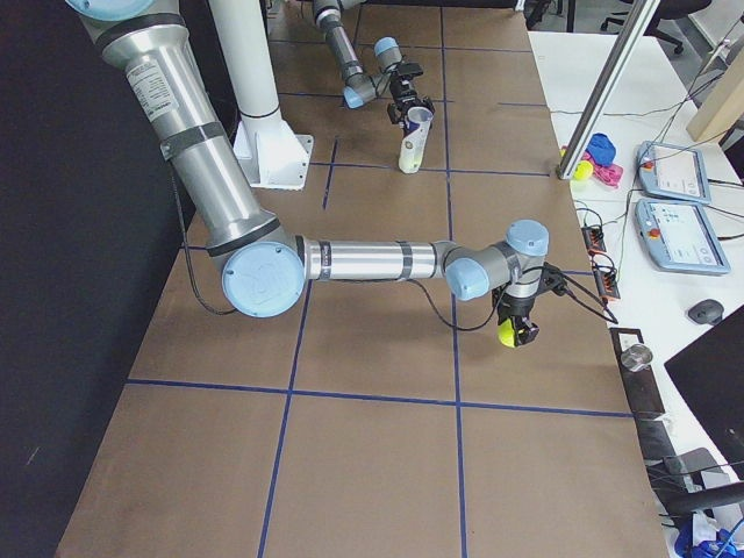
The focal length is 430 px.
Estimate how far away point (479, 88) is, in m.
1.76
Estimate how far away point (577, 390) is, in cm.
103.0
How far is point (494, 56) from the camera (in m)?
1.89
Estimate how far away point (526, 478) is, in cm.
91.6
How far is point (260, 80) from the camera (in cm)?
118.3
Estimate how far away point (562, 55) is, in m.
2.10
